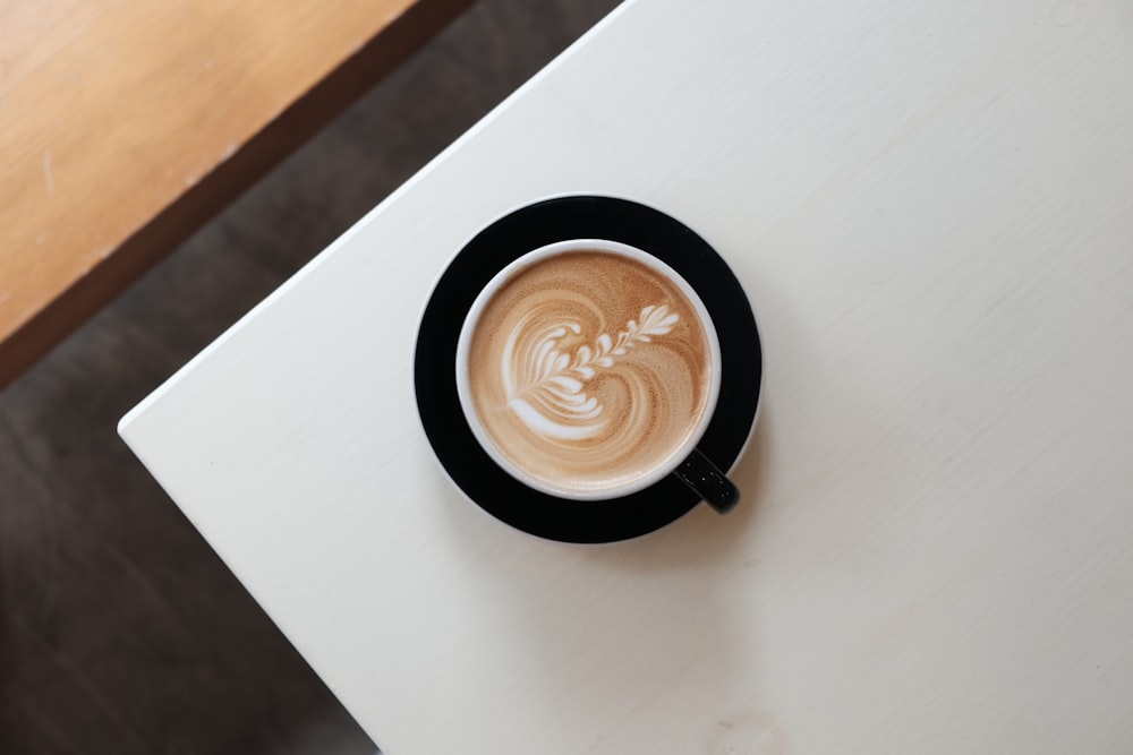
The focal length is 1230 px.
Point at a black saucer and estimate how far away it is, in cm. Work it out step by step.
Pixel: (536, 237)
Opposite edges: (475, 502), (686, 226)
Span in the image = √((686 − 475)² + (502 − 226)²) = 347 px
Actual span ≈ 14.6 cm
Depth = focal length × actual span ÷ span in the image = 1230 × 14.6 ÷ 347 = 51.8 cm
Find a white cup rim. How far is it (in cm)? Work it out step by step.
Pixel: (467, 386)
Opposite edges: (501, 271), (671, 472)
Span in the image = √((671 − 501)² + (472 − 271)²) = 263 px
Actual span ≈ 10.5 cm
Depth = focal length × actual span ÷ span in the image = 1230 × 10.5 ÷ 263 = 49.1 cm
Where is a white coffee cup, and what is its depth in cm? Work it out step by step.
Pixel: (673, 454)
Opposite edges: (487, 284), (737, 497)
Span in the image = √((737 − 487)² + (497 − 284)²) = 328 px
Actual span ≈ 13.1 cm
Depth = focal length × actual span ÷ span in the image = 1230 × 13.1 ÷ 328 = 49.1 cm
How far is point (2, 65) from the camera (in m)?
0.611
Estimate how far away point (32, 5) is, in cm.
61.2
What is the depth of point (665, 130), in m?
0.534
